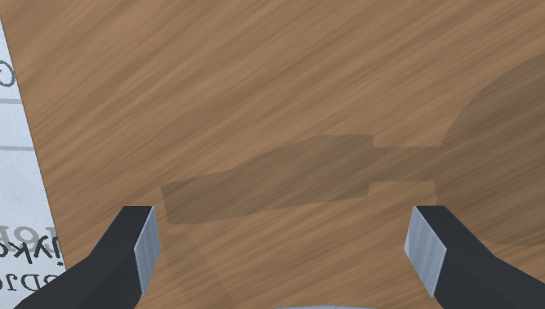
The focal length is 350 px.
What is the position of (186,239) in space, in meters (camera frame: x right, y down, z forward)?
(-0.033, 0.032, 0.133)

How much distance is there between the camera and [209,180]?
0.12 m

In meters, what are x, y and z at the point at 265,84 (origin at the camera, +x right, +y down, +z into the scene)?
(-0.002, -0.021, 0.105)

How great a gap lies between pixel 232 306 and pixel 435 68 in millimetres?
121

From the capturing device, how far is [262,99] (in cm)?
10.7

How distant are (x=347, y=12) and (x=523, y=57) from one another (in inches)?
2.14

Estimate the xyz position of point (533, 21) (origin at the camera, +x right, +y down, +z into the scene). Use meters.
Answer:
(0.073, -0.037, 0.102)

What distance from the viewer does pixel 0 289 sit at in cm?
13.9

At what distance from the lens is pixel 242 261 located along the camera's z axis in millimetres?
140

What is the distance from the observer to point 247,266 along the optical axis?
142 millimetres

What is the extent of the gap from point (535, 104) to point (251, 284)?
11.8 centimetres

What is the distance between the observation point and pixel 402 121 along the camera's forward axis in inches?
4.51

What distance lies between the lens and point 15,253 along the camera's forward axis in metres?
0.13

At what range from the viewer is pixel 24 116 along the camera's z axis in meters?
0.10

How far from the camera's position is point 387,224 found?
135 millimetres
